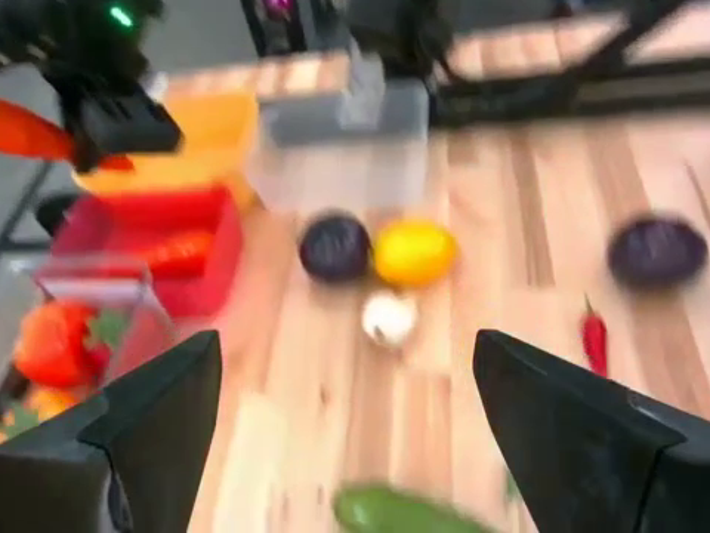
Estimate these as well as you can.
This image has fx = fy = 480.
Suppose the picture is drawn on a screen starting at its top row. Which shows up first, the yellow-green fruit located at (414, 245) or the green cucumber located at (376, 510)? Return JSON.
=> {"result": "the yellow-green fruit"}
If the robot must leave behind whichever item appears nearer the bottom of the photo, which of the yellow-green fruit located at (414, 245) or the green cucumber does it take? Return JSON.
=> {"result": "the yellow-green fruit"}
